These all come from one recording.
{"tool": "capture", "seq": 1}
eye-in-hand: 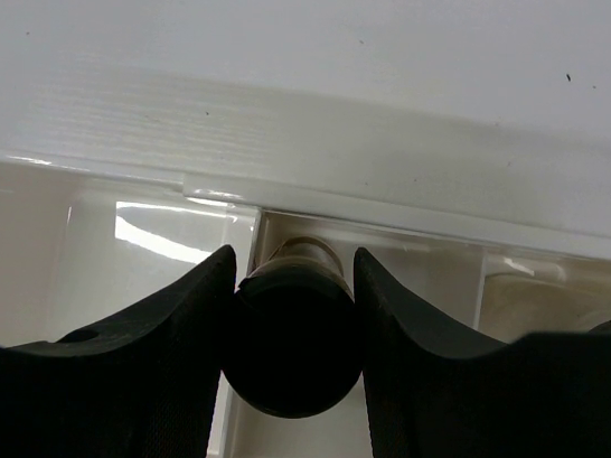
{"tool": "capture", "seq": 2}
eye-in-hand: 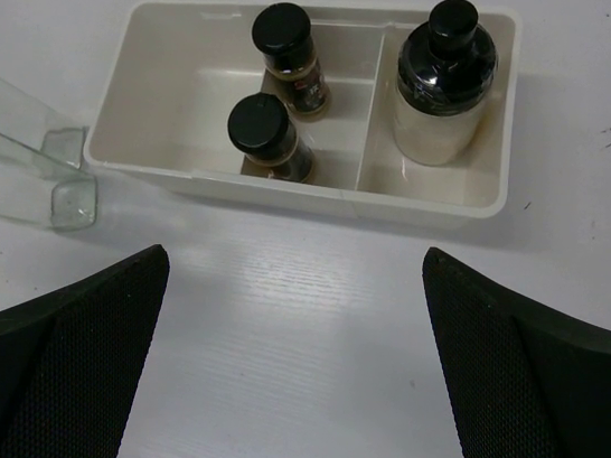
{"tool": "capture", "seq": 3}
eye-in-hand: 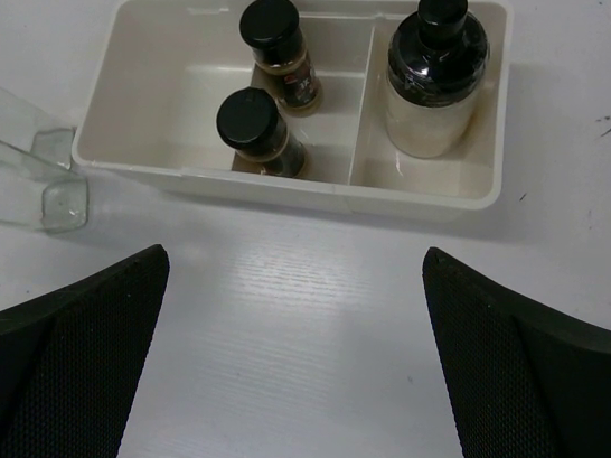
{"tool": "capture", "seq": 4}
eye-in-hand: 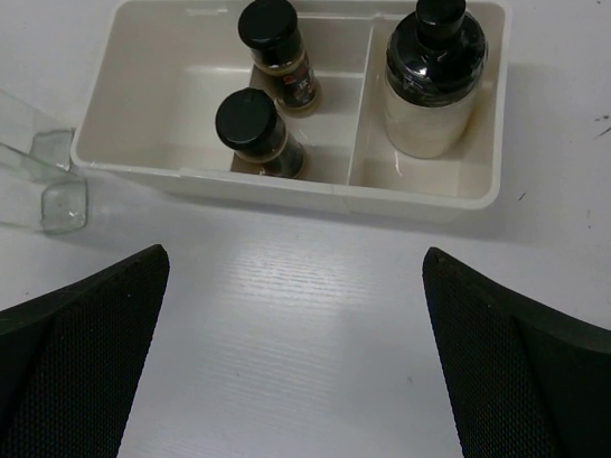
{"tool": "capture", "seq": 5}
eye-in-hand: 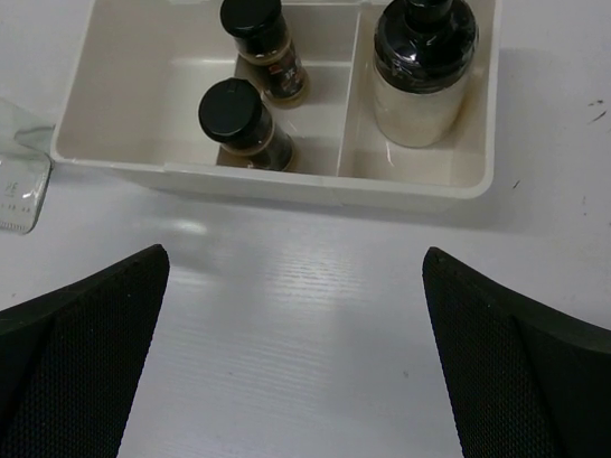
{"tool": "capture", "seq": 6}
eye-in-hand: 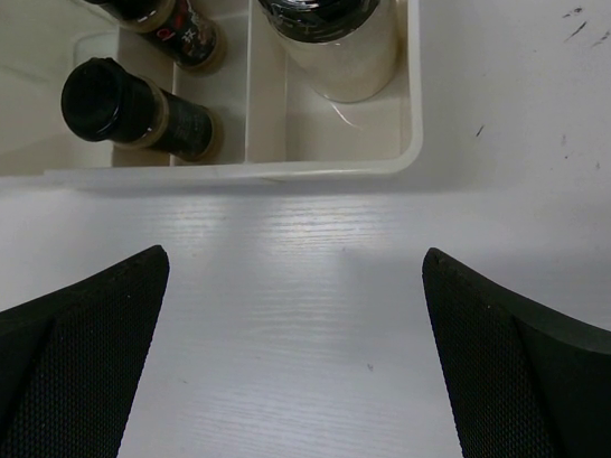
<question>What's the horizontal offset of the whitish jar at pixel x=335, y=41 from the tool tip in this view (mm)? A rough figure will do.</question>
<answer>Right 16 millimeters.</answer>
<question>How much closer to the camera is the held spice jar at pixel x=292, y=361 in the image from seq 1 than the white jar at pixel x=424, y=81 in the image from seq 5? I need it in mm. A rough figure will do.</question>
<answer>134 millimeters.</answer>
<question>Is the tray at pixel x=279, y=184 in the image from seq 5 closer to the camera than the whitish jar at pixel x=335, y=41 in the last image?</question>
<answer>Nope.</answer>
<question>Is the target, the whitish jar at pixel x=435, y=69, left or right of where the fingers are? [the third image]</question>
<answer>Right.</answer>
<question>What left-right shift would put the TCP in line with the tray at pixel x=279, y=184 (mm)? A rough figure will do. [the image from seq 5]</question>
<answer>Left 15 millimeters.</answer>
